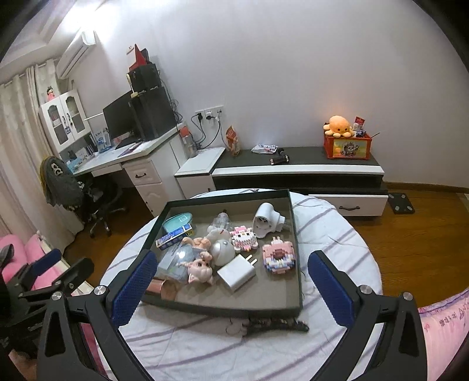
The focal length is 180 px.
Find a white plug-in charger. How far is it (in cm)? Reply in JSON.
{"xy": [236, 271], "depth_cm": 27.1}
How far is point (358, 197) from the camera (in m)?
0.95
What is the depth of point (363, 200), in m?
0.95
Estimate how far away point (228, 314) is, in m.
0.21
